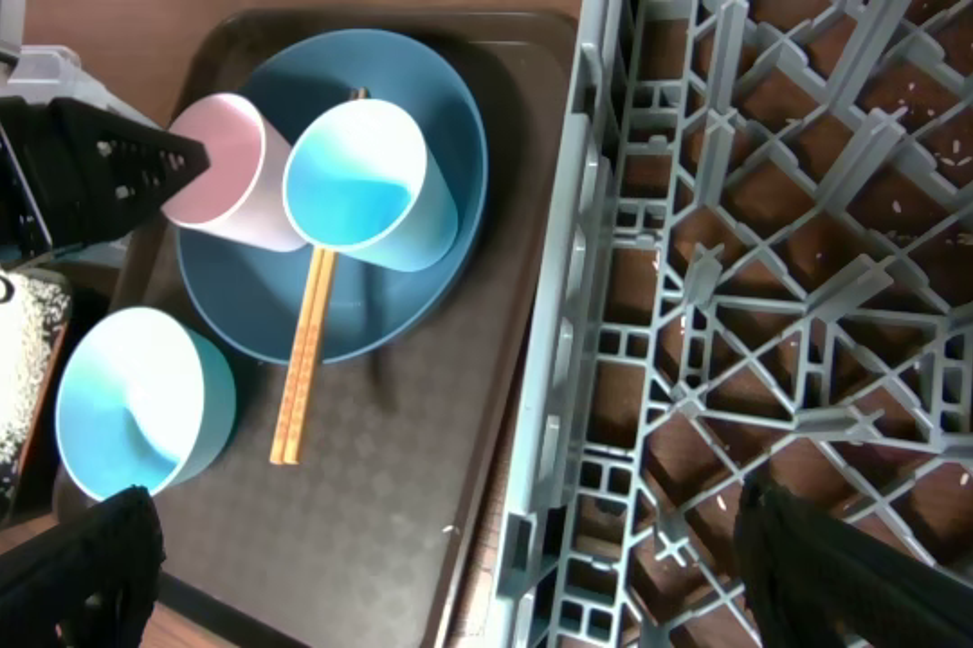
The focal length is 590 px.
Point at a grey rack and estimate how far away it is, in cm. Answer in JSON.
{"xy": [826, 413], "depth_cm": 24.3}
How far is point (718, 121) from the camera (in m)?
0.22
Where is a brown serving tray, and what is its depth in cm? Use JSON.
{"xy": [325, 542], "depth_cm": 34.4}
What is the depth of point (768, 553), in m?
0.08
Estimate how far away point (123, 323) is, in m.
0.37
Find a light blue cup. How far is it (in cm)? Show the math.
Pixel: (145, 405)
Opposite edges: (135, 308), (154, 494)
Span in the image = sqrt((154 - 135)^2 + (494 - 308)^2) = 187 px
Real span: about 12.1 cm
Distance from the camera = focal length * real span / span in the image = 590 * 12.1 / 187 = 38.2 cm
